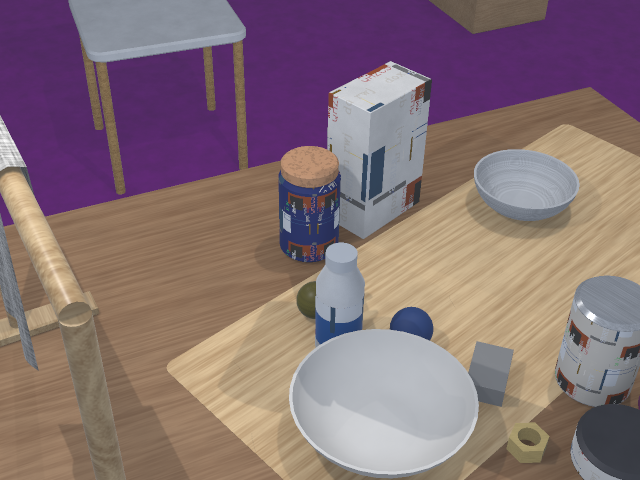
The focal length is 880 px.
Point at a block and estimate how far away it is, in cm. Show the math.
Pixel: (490, 372)
Edge pixels: (469, 369), (507, 378)
Apparent size = sqrt((507 - 469)**2 + (378 - 369)**2) = 39 px
True size ~ 3.7 cm
Distance from the camera = focal length * true size / apparent size = 880 * 3.7 / 39 = 83.5 cm
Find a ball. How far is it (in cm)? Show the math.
Pixel: (413, 322)
Edge pixels: (394, 316), (432, 326)
Apparent size = sqrt((432 - 394)**2 + (326 - 316)**2) = 39 px
True size ~ 3.9 cm
Distance from the camera = focal length * true size / apparent size = 880 * 3.9 / 39 = 88.0 cm
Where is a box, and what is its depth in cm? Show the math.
Pixel: (379, 144)
Edge pixels: (364, 237), (382, 65)
Apparent size = sqrt((382 - 364)**2 + (237 - 65)**2) = 173 px
True size ~ 20.0 cm
Distance from the camera = focal length * true size / apparent size = 880 * 20.0 / 173 = 101.7 cm
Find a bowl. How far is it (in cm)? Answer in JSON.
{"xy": [525, 184], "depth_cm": 112.7}
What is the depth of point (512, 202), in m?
1.10
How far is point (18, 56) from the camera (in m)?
3.29
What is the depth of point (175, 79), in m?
3.17
